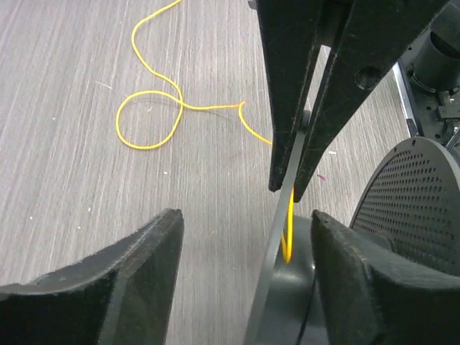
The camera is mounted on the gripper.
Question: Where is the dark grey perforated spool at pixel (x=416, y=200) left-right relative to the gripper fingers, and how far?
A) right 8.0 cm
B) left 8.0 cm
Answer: A

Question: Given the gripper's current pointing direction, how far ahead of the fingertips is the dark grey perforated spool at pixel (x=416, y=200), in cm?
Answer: 0.8 cm.

